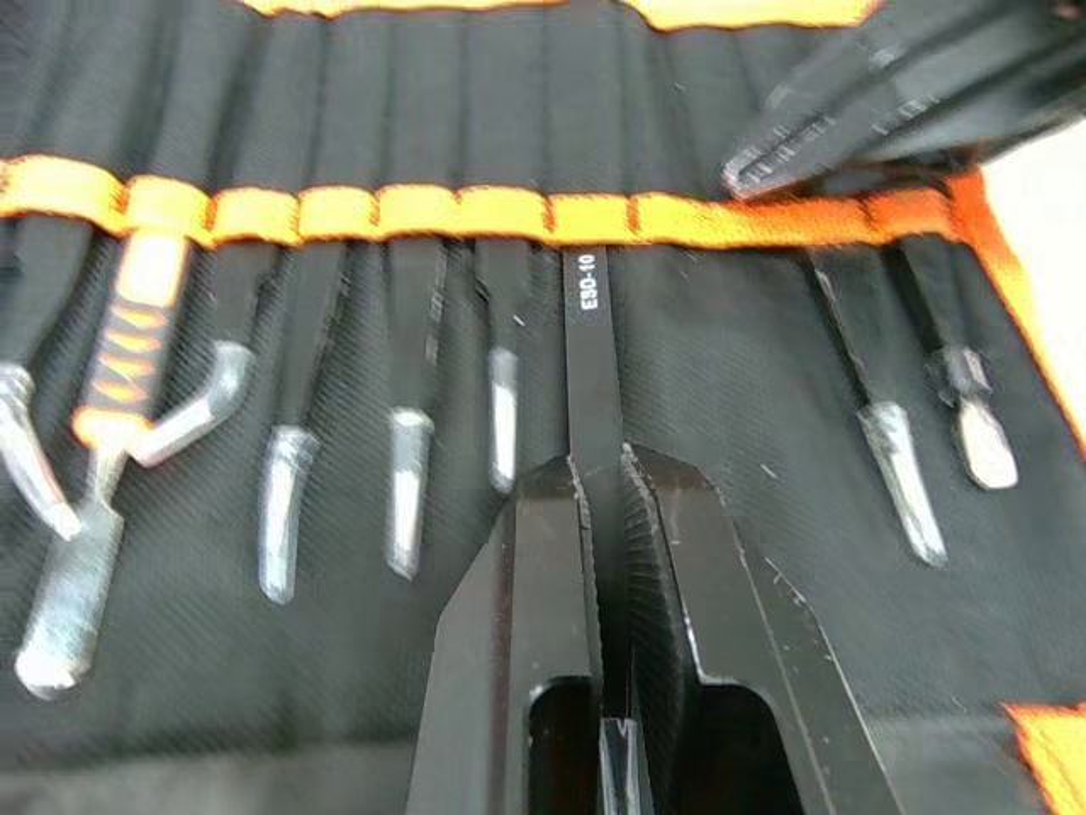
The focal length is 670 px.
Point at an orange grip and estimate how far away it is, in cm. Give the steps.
Pixel: (138, 326)
Endpoints: (101, 331), (166, 351)
Size in pixels = sqrt((166 - 101)**2 + (351 - 331)**2) = 68 px
Physical size ~ 1.2 cm
Depth = focal length * physical size / size in pixels = 670 * 1.2 / 68 = 11.8 cm
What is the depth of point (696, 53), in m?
0.155
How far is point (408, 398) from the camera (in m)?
0.113
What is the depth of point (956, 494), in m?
0.113
